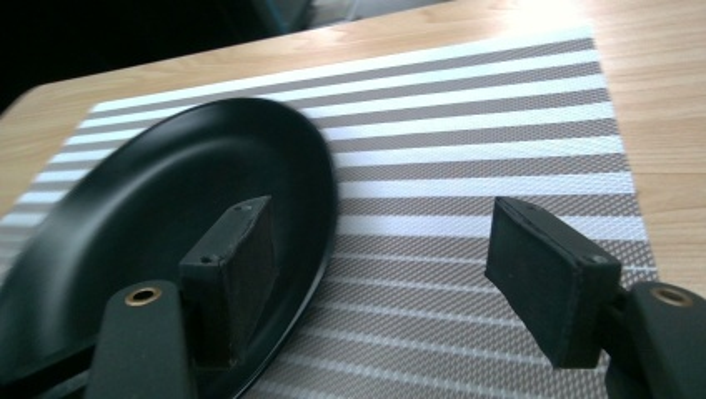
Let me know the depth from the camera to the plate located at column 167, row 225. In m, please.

About 0.228 m

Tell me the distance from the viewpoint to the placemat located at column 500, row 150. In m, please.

About 0.190 m

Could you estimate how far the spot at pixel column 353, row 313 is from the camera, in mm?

About 164 mm

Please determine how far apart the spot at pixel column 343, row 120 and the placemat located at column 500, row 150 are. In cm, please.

About 10.3 cm

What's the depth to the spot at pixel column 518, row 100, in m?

About 0.205 m

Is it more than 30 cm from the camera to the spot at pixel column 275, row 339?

No

